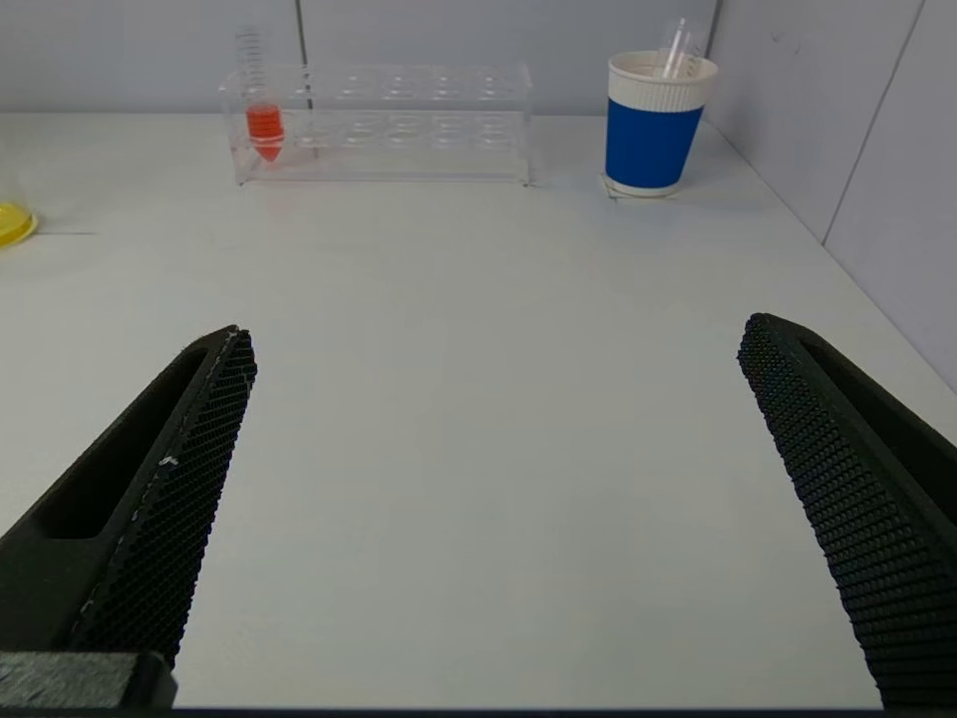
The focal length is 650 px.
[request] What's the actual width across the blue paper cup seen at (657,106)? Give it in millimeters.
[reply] I'd say 64 millimeters.
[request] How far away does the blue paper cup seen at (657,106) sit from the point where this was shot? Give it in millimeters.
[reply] Looks like 452 millimeters.
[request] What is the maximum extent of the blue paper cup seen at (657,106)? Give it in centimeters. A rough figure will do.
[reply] Best guess, 11 centimeters.
